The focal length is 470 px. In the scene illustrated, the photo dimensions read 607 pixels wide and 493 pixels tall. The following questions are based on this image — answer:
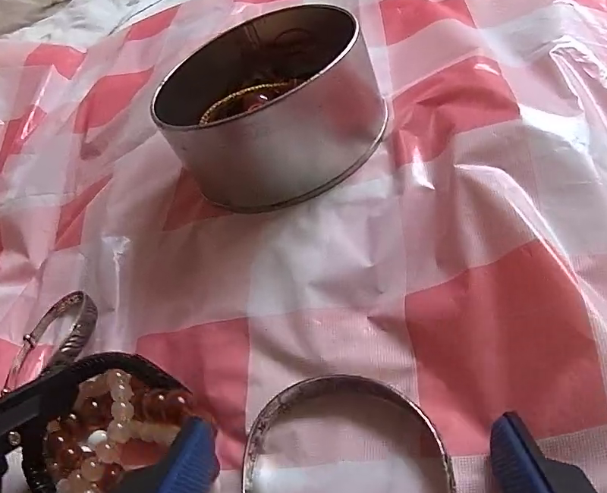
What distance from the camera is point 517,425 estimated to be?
0.308 ft

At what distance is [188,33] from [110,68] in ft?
0.24

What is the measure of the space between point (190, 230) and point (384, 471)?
0.14 m

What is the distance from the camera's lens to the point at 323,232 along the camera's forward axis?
0.583 ft

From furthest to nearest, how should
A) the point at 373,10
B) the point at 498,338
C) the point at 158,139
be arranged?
the point at 373,10, the point at 158,139, the point at 498,338

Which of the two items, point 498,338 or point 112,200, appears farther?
point 112,200

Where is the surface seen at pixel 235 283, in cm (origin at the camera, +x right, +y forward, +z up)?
(-2.6, 18.0, -1.4)

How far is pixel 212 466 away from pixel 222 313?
7.3cm

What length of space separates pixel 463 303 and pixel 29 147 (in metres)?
0.33

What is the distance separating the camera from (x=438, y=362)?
129mm

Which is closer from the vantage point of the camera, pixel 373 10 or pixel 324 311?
pixel 324 311

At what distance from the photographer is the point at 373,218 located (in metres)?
0.17

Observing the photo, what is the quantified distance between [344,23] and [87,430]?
19.8 cm

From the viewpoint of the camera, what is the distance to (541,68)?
0.576 ft

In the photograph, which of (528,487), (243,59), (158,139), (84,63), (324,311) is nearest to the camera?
(528,487)

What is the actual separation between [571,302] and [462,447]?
0.05m

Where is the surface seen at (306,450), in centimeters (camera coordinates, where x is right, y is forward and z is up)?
(0.0, 12.8, -6.0)

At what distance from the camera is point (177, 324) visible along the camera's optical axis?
7.09 inches

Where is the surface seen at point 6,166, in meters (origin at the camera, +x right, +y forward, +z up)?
(-0.233, 0.309, 0.069)

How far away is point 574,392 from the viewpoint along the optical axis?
0.10m

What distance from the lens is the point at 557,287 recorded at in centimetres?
11.6

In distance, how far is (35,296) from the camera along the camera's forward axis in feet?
0.76

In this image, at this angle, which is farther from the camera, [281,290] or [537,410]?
[281,290]
